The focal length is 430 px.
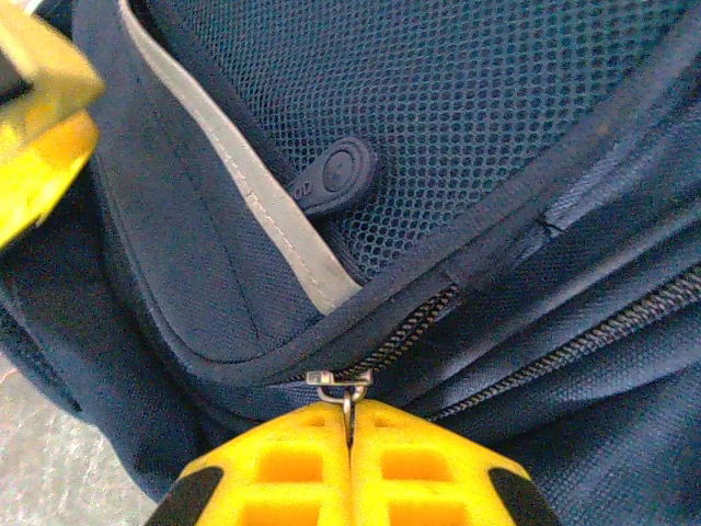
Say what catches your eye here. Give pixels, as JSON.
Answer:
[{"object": "bag", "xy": [460, 99]}]

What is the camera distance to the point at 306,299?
0.088 meters

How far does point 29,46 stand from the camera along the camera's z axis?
0.333 ft

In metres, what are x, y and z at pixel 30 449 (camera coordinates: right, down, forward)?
(-0.177, 0.104, 0.232)

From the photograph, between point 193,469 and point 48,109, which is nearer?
point 193,469

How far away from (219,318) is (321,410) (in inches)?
1.48

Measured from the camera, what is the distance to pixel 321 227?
91 millimetres

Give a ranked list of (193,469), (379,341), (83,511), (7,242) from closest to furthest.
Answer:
(193,469), (379,341), (7,242), (83,511)

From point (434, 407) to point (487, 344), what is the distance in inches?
0.82

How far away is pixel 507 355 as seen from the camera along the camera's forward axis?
86 mm

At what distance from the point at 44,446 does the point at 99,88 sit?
0.670 feet

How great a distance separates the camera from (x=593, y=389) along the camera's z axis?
78 millimetres

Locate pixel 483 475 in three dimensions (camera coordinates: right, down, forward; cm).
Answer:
(1.9, 3.1, 6.2)

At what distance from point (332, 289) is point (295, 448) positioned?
1.15 inches

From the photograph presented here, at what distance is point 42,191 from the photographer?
0.419ft

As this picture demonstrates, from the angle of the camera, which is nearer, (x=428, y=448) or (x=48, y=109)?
(x=428, y=448)

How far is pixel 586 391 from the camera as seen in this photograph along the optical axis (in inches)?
3.09

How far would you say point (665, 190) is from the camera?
0.231 feet
